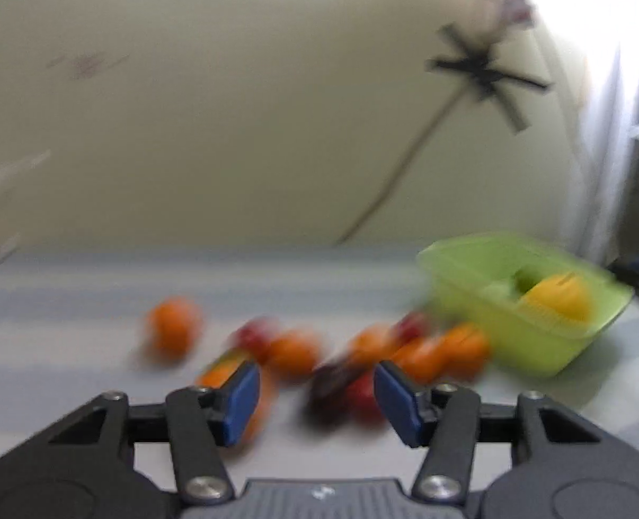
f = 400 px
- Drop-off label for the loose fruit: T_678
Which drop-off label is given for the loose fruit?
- T_678
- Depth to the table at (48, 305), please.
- 28.6 centimetres.
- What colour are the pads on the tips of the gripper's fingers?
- Dark blue
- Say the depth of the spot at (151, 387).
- 22.0 centimetres.
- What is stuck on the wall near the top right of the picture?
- Strips of black tape are crossed over each other on the wall there.
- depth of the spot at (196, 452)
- 6.8 centimetres.
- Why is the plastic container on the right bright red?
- It isn't red; the container on the right is light green.
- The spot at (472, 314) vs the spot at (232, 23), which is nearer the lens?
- The spot at (472, 314).
